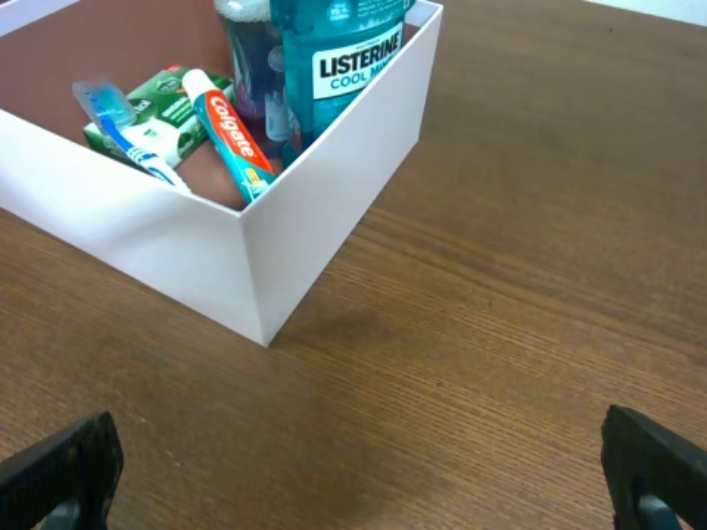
the small green carton located at column 170, row 109 depth from viewpoint = 0.298 metres
the Colgate tube located at column 233, row 136 camera range = 0.276 metres
the blue Listerine bottle located at column 346, row 53 or the point at column 663, row 440 farther away = the blue Listerine bottle located at column 346, row 53
the point at column 251, row 128 camera distance = 0.288 metres
the point at column 473, row 212 camera distance = 0.296 metres
distance from the small green carton located at column 170, row 109 to the Colgate tube located at column 233, row 136 = 0.056 metres
far object the point at column 467, row 64 vs the point at column 93, row 66 = the point at column 467, row 64
point-to-point distance the blue Listerine bottle located at column 346, row 53–the point at column 473, row 212 = 0.128 metres
